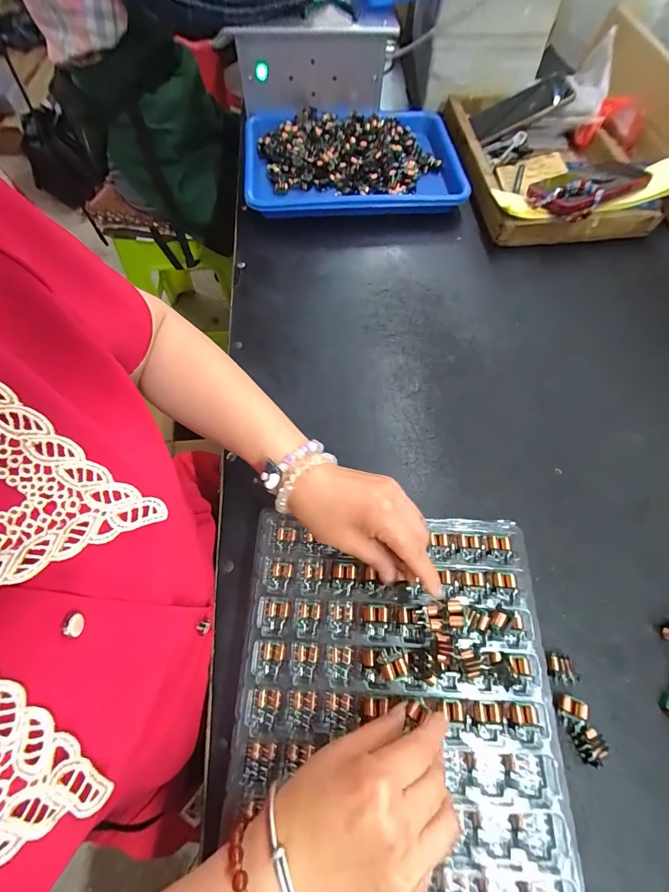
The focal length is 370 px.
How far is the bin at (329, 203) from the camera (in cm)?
59.1
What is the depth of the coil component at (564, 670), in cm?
31.2
